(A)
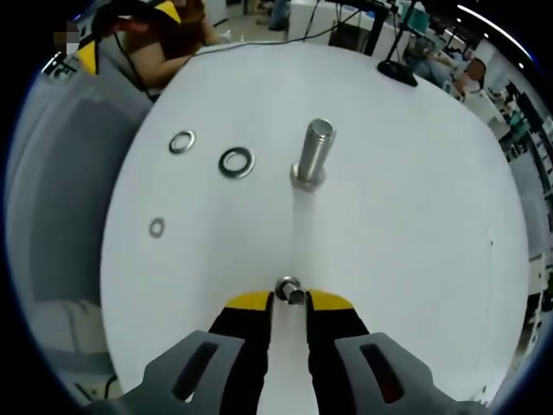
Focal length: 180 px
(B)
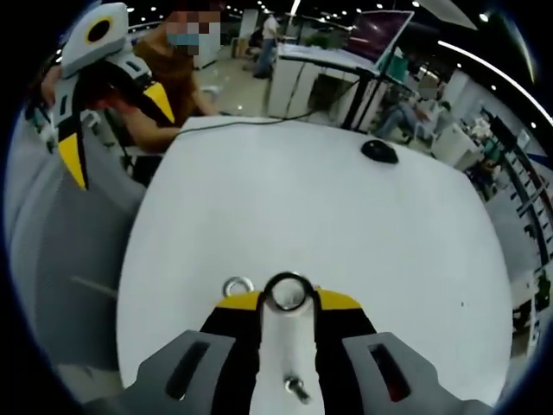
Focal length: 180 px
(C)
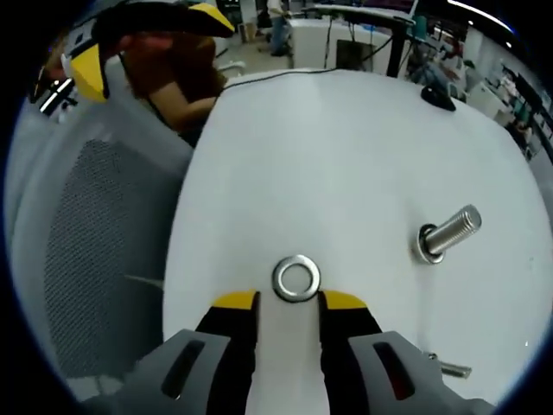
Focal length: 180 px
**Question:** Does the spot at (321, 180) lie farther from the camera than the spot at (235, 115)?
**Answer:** No

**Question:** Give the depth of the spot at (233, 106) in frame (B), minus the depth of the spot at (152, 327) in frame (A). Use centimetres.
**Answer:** 191.9 centimetres

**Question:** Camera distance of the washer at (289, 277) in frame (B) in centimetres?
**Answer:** Roughly 13.1 centimetres

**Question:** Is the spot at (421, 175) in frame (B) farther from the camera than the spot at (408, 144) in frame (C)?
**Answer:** Yes

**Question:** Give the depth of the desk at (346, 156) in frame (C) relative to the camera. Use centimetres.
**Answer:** Roughly 18.0 centimetres

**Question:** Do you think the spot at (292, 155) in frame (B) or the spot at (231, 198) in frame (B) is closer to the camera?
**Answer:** The spot at (231, 198) in frame (B)

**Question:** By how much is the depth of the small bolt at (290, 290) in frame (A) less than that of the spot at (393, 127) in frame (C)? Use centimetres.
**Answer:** 7.2 centimetres

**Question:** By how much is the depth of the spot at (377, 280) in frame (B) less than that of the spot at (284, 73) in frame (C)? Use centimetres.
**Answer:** 7.5 centimetres

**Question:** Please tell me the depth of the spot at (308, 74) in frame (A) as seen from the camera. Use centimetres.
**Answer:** Roughly 23.6 centimetres

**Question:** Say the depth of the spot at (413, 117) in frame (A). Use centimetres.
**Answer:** Roughly 22.4 centimetres

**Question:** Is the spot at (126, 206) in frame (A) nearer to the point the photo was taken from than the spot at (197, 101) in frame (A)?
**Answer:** Yes

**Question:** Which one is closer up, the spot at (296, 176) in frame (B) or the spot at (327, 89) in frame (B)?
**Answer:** The spot at (296, 176) in frame (B)

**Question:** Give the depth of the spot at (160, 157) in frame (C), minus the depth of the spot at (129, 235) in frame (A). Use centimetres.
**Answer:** 3.2 centimetres

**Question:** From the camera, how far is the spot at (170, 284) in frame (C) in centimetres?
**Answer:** Roughly 13.4 centimetres

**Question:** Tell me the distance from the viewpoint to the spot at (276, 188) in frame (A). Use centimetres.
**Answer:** Roughly 16.6 centimetres

